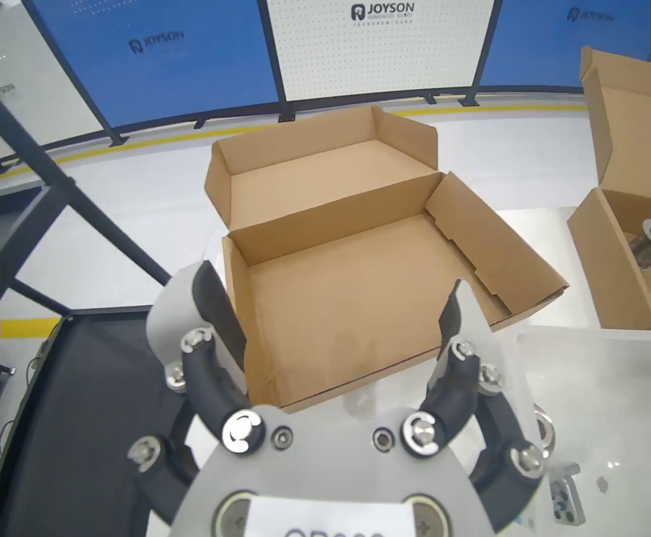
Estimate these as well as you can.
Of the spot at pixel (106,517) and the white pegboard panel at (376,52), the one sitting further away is the white pegboard panel at (376,52).
